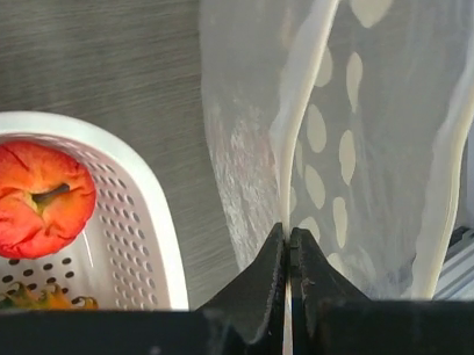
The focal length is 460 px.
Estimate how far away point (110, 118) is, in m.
0.32
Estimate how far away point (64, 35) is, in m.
0.29
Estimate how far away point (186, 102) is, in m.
0.35
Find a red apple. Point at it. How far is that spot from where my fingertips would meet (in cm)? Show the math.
Where the fingertips would meet: pixel (291, 237), depth ≈ 14.9 cm
Red apple: pixel (28, 196), depth ≈ 23.5 cm
Forward = object depth - fingertip depth = 23.5 - 14.9 = 8.6 cm
Right of the fingertips ≈ -13.9 cm
Down from the fingertips ≈ -1.0 cm
Total distance = √(forward² + right² + down²) = √(8.6² + (-13.9)² + (-1.0)²) = 16.4 cm
